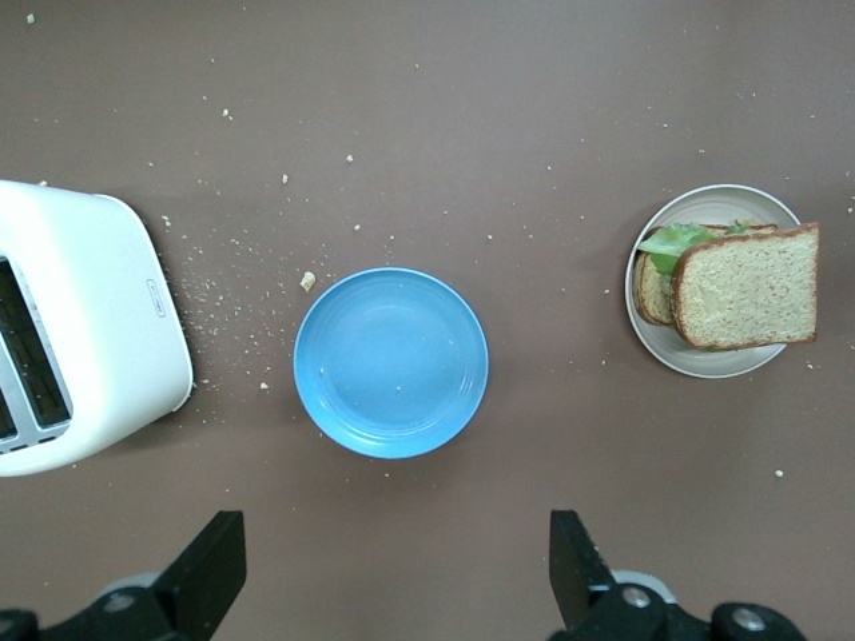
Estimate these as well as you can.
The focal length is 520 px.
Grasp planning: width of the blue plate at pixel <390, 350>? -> 19.7 cm
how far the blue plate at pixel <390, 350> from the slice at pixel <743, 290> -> 34.9 cm
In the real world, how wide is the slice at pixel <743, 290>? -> 14.0 cm
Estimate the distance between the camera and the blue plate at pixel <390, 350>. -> 54.2 cm
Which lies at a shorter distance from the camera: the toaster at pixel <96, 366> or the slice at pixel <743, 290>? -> the toaster
